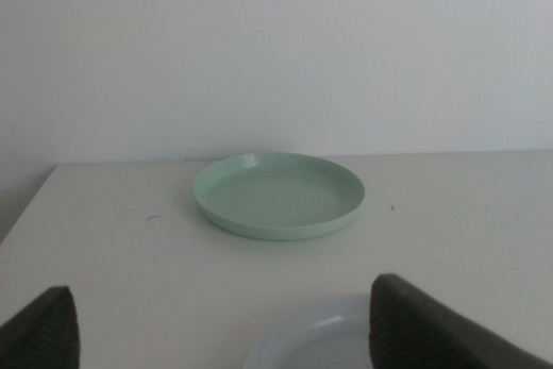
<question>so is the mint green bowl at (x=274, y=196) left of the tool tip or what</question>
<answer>No</answer>
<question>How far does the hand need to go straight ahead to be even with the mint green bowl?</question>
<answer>About 40.8 centimeters</answer>
